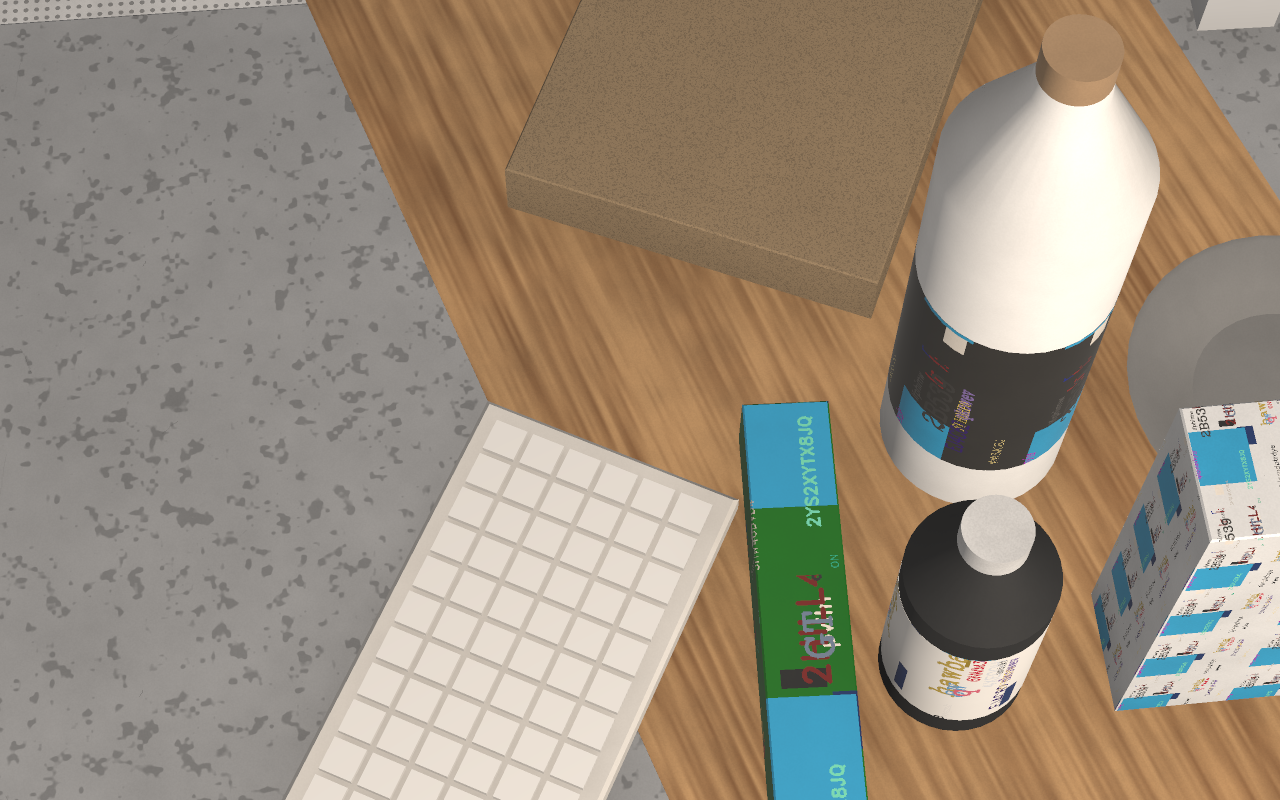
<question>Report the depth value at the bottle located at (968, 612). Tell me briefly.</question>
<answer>The camera sees the bottle located at (968, 612) at a depth of 96.5 cm.</answer>
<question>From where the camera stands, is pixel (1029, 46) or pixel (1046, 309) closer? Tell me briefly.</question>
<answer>Of pixel (1029, 46) and pixel (1046, 309), the camera is closer to pixel (1046, 309).</answer>
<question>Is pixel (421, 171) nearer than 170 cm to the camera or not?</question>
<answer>Yes.</answer>
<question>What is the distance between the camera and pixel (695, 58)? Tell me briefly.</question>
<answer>The range from the camera to pixel (695, 58) is 118.7 cm.</answer>
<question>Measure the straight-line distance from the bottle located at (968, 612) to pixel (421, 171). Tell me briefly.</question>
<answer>The distance of the bottle located at (968, 612) from pixel (421, 171) is about 39.6 cm.</answer>
